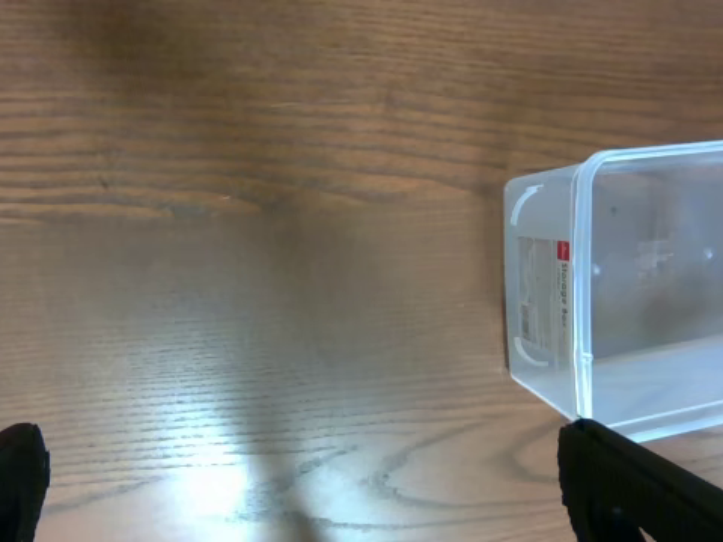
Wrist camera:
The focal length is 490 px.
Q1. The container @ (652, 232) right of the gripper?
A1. yes

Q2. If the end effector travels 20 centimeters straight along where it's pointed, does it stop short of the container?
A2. yes

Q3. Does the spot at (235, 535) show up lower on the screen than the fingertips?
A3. yes

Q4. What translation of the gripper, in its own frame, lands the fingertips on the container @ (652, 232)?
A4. right 28.1 centimeters / down 8.0 centimeters / forward 31.7 centimeters

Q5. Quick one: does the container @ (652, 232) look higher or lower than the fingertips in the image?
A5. higher

